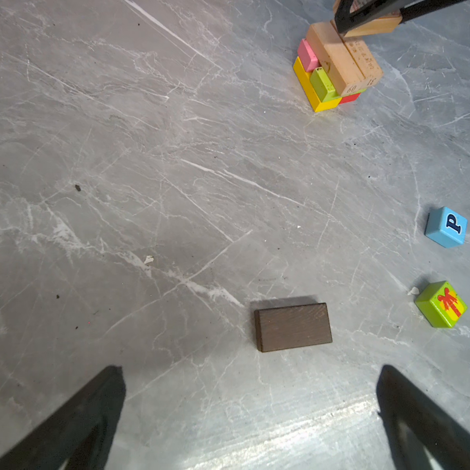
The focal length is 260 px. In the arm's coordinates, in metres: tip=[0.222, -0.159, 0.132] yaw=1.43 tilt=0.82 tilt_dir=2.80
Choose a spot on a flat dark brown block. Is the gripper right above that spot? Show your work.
Flat dark brown block: at (292, 326)
Going straight down, the gripper lands at: (216, 353)
Offset right in the image ≈ 0.059 m
Offset up in the image ≈ 0.019 m
Image right, in the arm's axes = (cos(yaw), sin(yaw)) = (cos(1.43), sin(1.43)) = (0.140, 0.990)
Image up, in the arm's axes = (-sin(yaw), cos(yaw)) = (-0.990, 0.140)
Move = offset right × image right + offset up × image up = 0.059 × (0.140, 0.990) + 0.019 × (-0.990, 0.140) = (-0.011, 0.061) m
Target = tip + move = (0.222, -0.159) + (-0.011, 0.061) = (0.211, -0.098) m
Distance to move = √((-0.011)² + 0.061²) = 0.062 m
Lined up (within 0.02 m)? 0.062 ≥ 0.02, so no
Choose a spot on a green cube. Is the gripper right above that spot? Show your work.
Green cube: at (440, 304)
Going straight down, the gripper lands at: (216, 353)
Offset right in the image ≈ 0.198 m
Offset up in the image ≈ 0.036 m
Image right, in the arm's axes = (cos(yaw), sin(yaw)) = (cos(1.43), sin(1.43)) = (0.140, 0.990)
Image up, in the arm's axes = (-sin(yaw), cos(yaw)) = (-0.990, 0.140)
Move = offset right × image right + offset up × image up = 0.198 × (0.140, 0.990) + 0.036 × (-0.990, 0.140) = (-0.008, 0.201) m
Target = tip + move = (0.222, -0.159) + (-0.008, 0.201) = (0.214, 0.042) m
Distance to move = √((-0.008)² + 0.201²) = 0.201 m
Lined up (within 0.02 m)? 0.201 ≥ 0.02, so no
